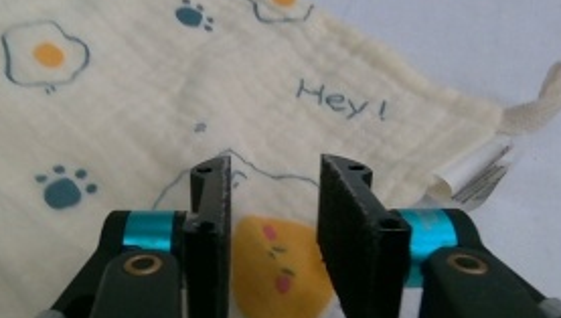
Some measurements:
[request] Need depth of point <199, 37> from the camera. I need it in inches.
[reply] 6.4 inches
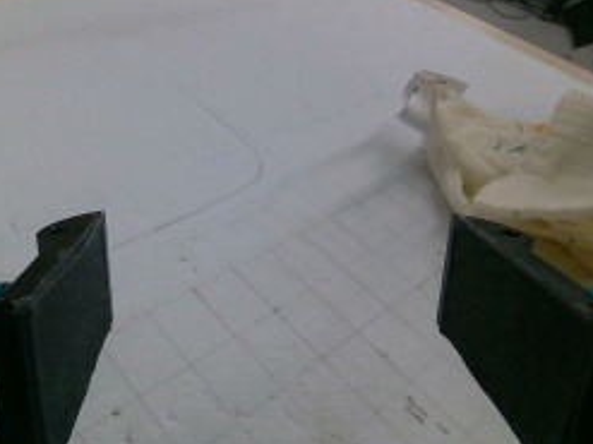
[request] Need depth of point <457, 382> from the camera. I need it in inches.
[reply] 7.5 inches
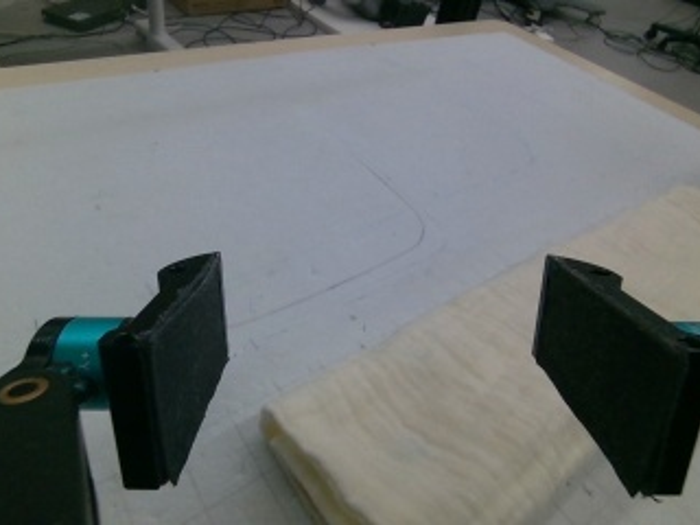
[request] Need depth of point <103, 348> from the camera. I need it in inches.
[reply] 2.6 inches
